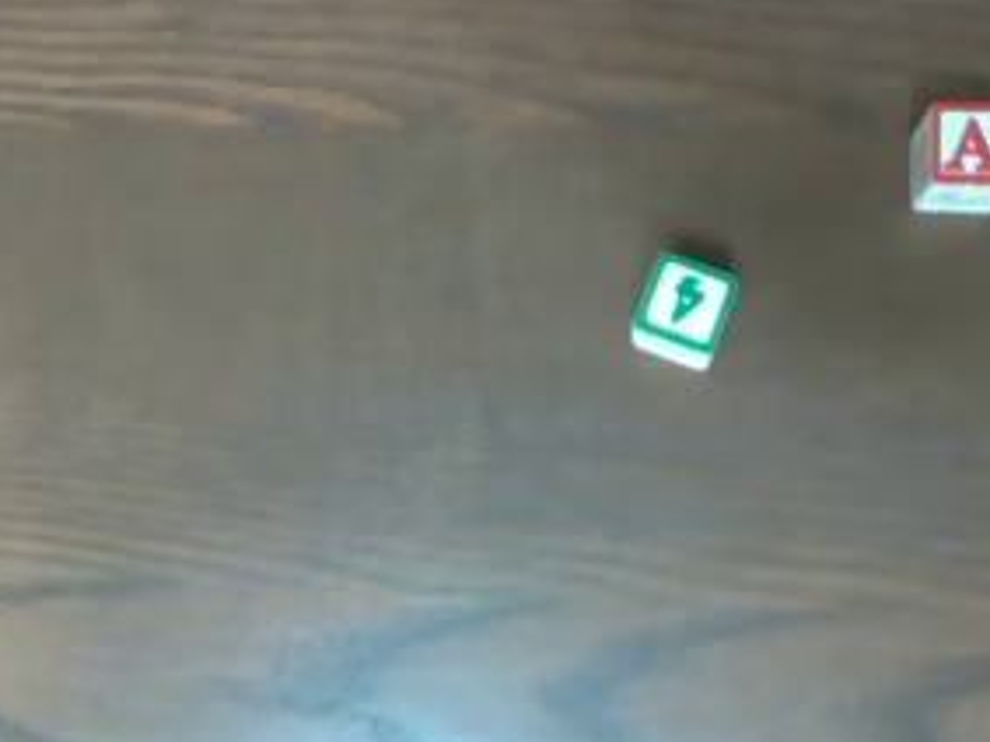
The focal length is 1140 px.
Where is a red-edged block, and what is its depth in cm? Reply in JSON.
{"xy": [967, 134], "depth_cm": 39.0}
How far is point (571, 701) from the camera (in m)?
0.41
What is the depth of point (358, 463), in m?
0.43
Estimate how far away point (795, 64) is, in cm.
43.3
